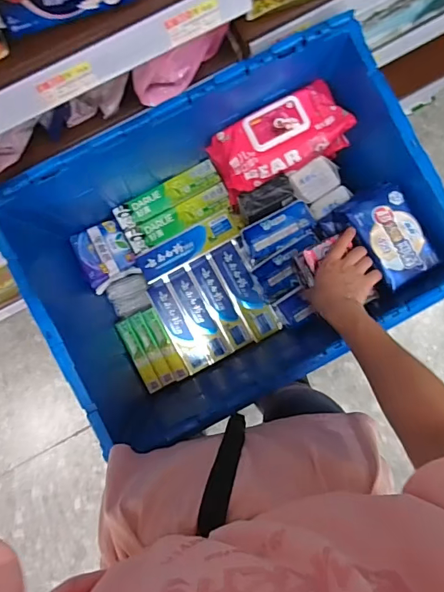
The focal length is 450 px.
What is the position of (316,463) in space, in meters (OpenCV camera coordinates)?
(0.094, 0.166, 0.446)

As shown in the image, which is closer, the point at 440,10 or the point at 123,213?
the point at 123,213

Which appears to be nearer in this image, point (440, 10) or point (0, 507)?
point (440, 10)

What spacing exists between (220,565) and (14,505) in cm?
137.7

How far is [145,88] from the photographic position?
0.63 metres

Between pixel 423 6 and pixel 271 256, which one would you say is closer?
pixel 271 256

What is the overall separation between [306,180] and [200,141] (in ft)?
0.64

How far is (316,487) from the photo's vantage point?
0.42 m

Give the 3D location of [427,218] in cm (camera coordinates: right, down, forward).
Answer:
(31.0, -11.6, 66.8)

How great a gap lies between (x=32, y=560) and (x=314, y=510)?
4.582 feet

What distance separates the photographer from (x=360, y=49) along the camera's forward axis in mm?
627

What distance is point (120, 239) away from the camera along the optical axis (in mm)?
838

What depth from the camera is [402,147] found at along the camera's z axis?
2.168 ft

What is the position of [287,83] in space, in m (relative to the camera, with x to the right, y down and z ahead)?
(0.106, -0.345, 0.727)

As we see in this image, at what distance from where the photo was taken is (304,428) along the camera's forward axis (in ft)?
1.73

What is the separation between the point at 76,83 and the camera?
1.682 ft

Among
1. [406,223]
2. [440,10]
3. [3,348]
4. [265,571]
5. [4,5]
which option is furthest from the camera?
[3,348]

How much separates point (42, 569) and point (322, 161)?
1.44 meters

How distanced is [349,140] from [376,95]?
127mm

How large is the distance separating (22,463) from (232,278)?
1025mm

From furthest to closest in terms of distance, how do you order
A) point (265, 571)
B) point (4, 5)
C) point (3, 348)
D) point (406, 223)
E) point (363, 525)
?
point (3, 348) → point (406, 223) → point (4, 5) → point (363, 525) → point (265, 571)

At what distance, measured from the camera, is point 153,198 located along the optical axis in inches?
32.49

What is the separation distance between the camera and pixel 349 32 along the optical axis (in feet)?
2.04
